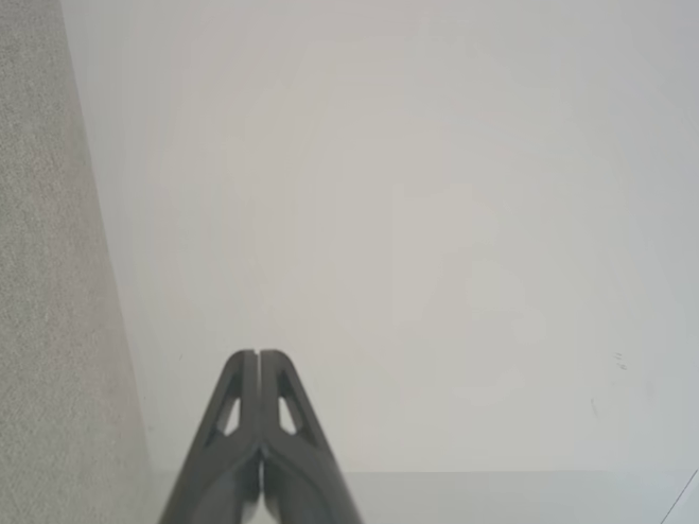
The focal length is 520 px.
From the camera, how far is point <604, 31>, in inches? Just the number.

19.1

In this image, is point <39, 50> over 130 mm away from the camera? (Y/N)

Y

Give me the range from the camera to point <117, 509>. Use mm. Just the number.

395

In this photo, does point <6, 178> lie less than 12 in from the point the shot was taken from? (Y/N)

Y

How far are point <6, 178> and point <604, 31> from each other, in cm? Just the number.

48.3

